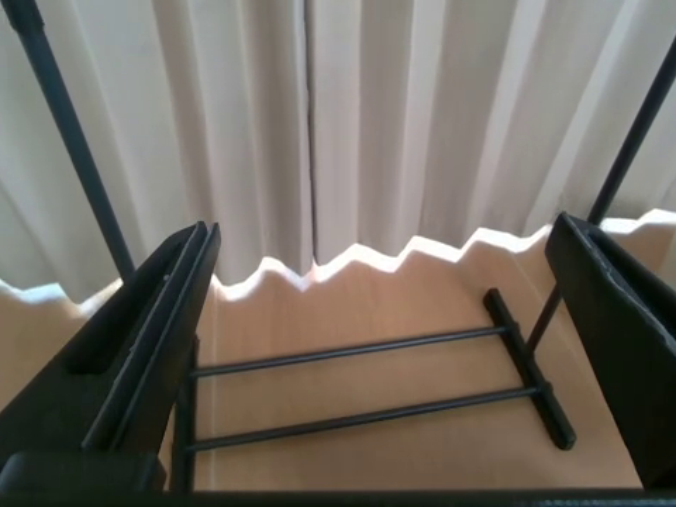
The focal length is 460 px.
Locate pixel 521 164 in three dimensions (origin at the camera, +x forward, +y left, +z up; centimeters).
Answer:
(117.7, -47.5, 23.2)

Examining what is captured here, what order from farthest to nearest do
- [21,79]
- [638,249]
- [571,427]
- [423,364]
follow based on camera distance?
[638,249] > [423,364] > [571,427] > [21,79]

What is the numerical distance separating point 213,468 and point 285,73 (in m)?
0.764

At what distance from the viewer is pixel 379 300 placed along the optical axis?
1195 millimetres

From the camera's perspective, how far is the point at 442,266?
128.1cm

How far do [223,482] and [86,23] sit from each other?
0.836 meters

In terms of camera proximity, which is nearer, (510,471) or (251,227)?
(510,471)

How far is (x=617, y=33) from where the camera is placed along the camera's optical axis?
93.8 centimetres

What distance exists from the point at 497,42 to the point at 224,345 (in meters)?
0.884

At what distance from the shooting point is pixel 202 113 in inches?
34.33

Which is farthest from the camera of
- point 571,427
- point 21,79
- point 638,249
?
point 638,249

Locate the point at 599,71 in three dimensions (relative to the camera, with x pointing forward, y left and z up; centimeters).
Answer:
(99.0, -57.4, 40.2)

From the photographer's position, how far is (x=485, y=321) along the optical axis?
114.5 centimetres

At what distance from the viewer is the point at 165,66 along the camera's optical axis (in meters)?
0.826

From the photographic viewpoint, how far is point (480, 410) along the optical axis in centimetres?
97.6

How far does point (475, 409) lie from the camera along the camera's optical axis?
0.979m

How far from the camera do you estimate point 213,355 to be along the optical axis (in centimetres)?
107.4

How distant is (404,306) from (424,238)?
0.235 meters

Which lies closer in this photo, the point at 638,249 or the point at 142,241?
the point at 142,241

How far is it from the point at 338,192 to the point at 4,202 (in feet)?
2.336

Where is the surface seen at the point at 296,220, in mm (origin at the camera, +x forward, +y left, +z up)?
(1085, 97, 78)

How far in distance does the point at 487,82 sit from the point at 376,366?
2.186ft

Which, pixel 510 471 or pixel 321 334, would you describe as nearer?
pixel 510 471
